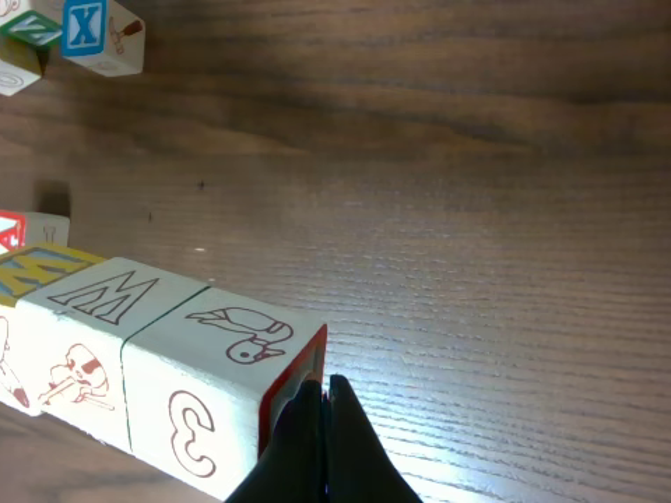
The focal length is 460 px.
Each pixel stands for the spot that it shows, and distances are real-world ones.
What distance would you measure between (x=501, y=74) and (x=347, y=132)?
0.07 metres

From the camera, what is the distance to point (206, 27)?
0.793 feet

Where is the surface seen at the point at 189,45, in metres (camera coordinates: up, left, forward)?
(0.114, 0.081, 0.245)

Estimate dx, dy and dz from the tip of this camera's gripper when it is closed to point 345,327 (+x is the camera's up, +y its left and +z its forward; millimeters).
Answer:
(-2, -10, 126)

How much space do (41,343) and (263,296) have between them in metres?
0.14

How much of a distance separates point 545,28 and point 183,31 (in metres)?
0.18

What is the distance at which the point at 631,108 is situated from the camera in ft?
0.61

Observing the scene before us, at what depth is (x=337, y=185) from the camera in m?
0.22

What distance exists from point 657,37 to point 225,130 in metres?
0.20

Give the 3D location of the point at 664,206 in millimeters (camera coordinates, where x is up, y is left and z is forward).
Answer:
(18, -129, 184)

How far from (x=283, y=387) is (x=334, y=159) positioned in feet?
0.51

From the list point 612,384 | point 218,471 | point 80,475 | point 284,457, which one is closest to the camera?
point 284,457

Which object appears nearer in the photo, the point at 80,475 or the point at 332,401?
the point at 332,401

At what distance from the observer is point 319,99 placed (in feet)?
0.73

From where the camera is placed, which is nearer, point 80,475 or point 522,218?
point 522,218

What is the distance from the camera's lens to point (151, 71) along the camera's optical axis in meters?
0.25

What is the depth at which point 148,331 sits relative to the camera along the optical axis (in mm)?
89

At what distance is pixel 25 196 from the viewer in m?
0.28

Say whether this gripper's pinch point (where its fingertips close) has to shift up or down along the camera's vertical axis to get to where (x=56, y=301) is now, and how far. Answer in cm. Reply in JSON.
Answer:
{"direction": "up", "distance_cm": 2.4}

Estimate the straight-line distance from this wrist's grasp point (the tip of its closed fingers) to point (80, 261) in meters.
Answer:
0.07

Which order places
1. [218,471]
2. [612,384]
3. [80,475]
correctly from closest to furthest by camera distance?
[218,471]
[612,384]
[80,475]

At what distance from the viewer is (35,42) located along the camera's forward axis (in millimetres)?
265

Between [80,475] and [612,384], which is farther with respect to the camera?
[80,475]

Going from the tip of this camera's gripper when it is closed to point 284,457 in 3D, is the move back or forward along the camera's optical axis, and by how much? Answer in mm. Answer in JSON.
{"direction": "back", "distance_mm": 32}

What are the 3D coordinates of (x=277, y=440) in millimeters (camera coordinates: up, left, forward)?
(-28, 9, 67)

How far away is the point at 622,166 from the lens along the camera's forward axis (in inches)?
7.40

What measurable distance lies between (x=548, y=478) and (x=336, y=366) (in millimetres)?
102
